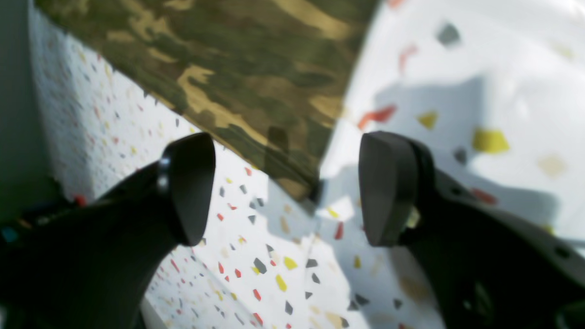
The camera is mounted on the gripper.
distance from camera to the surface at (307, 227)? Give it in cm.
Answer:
17.4
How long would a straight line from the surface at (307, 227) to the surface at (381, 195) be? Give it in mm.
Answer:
100
